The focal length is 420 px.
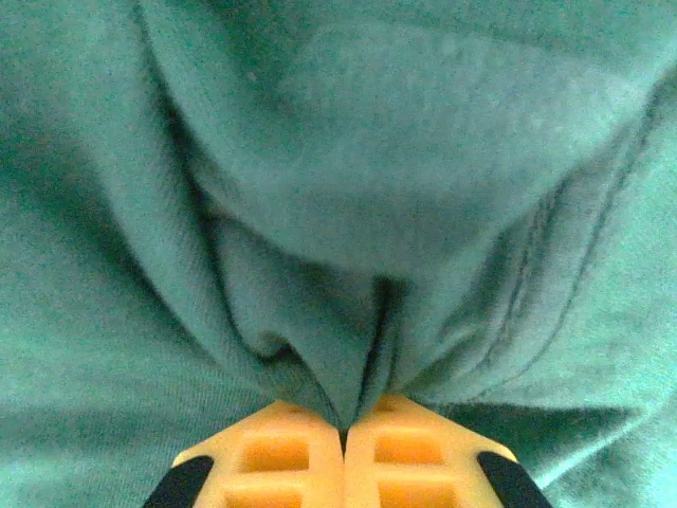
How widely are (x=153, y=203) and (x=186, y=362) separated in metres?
0.03

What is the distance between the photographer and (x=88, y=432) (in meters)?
0.09

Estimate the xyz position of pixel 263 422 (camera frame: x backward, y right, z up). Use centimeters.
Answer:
(-7.3, -1.3, -3.0)

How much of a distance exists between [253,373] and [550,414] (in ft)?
0.23

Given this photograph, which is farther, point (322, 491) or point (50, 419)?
point (50, 419)

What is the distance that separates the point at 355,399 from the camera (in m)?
0.07

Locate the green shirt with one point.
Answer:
(370, 159)

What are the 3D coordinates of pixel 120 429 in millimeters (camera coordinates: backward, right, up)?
(-92, -49, -39)

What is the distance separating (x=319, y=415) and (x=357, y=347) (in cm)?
1.4

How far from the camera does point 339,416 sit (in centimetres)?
7.3

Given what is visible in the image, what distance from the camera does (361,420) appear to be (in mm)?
73

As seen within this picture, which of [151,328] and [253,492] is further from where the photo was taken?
[151,328]

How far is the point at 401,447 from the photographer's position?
7.2 cm

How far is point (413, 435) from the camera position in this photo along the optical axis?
7.1cm

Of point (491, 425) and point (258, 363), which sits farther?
point (491, 425)

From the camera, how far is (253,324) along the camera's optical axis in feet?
0.24

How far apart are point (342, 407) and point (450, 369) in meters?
0.02

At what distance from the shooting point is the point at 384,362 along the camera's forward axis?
76 millimetres
